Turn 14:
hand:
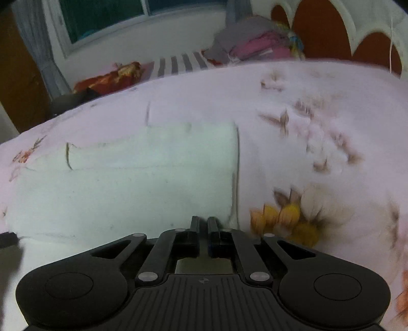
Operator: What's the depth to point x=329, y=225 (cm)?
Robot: 14.8
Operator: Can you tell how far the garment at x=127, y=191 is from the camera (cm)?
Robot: 19.2
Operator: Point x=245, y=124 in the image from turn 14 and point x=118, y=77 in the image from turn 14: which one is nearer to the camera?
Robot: point x=245, y=124 in the image from turn 14
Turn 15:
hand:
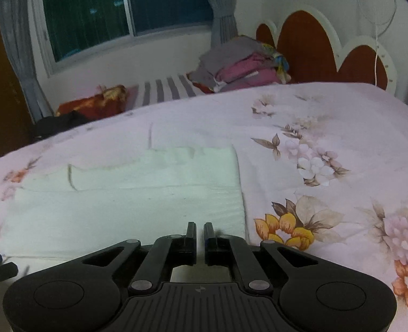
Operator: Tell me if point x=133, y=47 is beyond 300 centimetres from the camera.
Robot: No.
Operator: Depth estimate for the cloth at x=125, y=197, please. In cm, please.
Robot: 24.1
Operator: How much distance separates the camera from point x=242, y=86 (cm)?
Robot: 116.0
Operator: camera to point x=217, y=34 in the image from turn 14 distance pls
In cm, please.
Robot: 123.7
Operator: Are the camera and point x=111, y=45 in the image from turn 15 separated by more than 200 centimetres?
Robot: No.
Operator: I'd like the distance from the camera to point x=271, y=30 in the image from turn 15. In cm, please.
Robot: 131.8
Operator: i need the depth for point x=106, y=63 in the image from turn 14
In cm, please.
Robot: 139.7
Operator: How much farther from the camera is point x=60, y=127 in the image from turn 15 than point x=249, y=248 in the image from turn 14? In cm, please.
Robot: 81.7
